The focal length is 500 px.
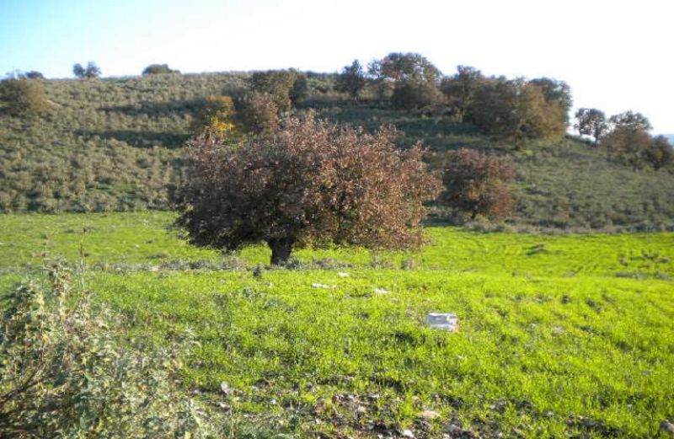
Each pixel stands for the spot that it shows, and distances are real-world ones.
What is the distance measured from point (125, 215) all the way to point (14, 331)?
38.5 m

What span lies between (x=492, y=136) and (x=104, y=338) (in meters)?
65.9

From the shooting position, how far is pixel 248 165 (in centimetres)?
1661

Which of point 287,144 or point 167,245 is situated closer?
point 287,144

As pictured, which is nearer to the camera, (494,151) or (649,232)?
(649,232)

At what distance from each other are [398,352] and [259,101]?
4819cm

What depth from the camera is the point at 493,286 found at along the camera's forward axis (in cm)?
1370

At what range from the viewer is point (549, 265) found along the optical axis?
26.8 m

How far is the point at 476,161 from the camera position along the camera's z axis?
4403cm

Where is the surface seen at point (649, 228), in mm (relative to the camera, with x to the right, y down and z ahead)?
(23883, 707, 37875)

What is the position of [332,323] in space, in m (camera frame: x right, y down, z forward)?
(-0.08, 1.92, 9.10)

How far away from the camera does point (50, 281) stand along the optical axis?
425 centimetres

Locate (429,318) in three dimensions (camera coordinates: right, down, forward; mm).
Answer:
(1824, 1949, 9812)

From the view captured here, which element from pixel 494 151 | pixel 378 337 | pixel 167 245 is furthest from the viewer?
pixel 494 151

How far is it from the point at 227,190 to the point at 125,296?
21.1ft

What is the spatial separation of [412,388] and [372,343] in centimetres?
142

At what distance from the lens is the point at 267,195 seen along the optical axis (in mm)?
16531

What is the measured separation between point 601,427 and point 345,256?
68.9 feet

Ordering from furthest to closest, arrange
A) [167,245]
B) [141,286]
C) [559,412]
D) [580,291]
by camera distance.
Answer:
[167,245], [580,291], [141,286], [559,412]

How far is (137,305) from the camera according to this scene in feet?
32.6

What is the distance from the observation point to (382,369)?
7625mm

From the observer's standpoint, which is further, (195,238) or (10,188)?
(10,188)

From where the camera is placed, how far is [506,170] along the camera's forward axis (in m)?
44.3
